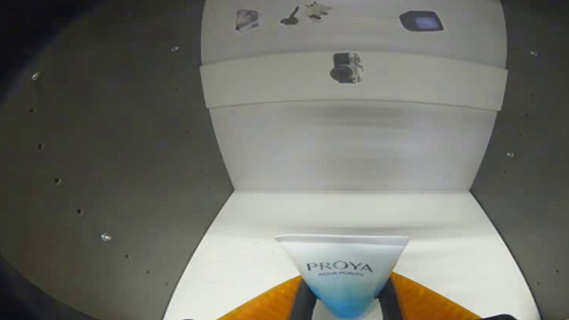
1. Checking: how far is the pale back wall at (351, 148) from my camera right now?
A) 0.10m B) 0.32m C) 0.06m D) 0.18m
B
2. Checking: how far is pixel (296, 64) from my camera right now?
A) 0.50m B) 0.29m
B
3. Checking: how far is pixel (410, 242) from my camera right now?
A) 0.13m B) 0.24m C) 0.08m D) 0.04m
B
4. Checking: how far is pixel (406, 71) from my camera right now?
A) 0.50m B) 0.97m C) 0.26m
C
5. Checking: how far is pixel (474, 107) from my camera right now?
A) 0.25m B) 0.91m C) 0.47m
A
